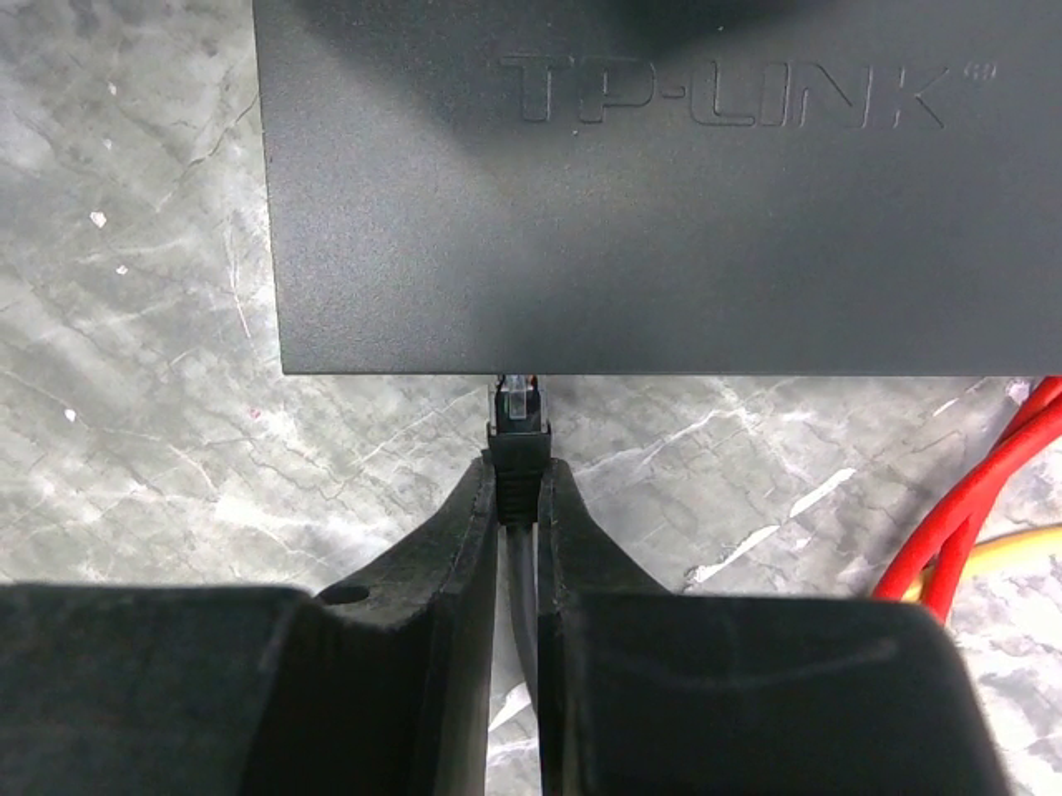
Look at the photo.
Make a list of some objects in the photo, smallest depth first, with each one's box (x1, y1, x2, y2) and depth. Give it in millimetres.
1. red cable: [874, 376, 1062, 619], 142 mm
2. yellow cable: [903, 524, 1062, 602], 161 mm

